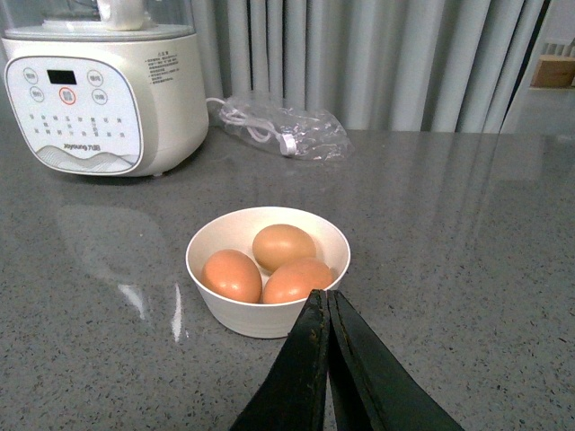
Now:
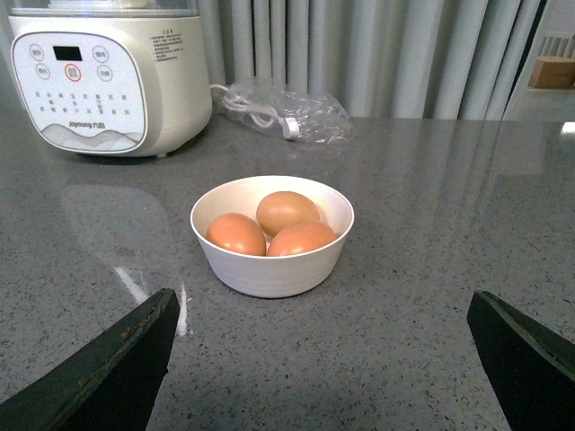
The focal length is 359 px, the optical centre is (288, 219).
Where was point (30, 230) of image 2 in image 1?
[25, 260]
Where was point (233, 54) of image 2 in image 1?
[229, 66]
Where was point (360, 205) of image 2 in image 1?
[357, 231]
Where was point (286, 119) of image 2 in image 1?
[283, 136]
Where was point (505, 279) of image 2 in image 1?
[501, 315]
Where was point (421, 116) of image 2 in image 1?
[420, 126]
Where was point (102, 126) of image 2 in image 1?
[98, 148]
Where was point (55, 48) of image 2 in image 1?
[49, 71]
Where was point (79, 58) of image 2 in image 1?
[73, 82]
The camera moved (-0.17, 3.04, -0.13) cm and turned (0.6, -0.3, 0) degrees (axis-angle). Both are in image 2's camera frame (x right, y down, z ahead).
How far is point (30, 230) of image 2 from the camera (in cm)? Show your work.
Match in image 1: (25, 260)
Lens distortion: small
Without the rotation = (25, 260) rotated by (-0.6, 0.3, 0) degrees = (28, 264)
Disparity in y = 264 - 230 = 34 px
Pixels from centre = 264 - 219 = 45 px
Depth = (focal length * move down - pixels from centre * move ahead) / disparity = (359 * 3.04 - 45 * (-0.13)) / 34 = (1091.36 - (-5.85)) / 34 = 1097.21 / 34 = 32.3 cm
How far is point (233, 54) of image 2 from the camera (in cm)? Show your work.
Match in image 1: (229, 66)
Lens distortion: small
Without the rotation = (229, 66) rotated by (-0.6, 0.3, 0) degrees = (231, 71)
Disparity in y = 71 - 54 = 17 px
Pixels from centre = 71 - 219 = -148 px
Depth = (focal length * move down - pixels from centre * move ahead) / disparity = (359 * 3.04 - (-148) * (-0.13)) / 17 = (1091.36 - 19.24) / 17 = 1072.12 / 17 = 63.1 cm
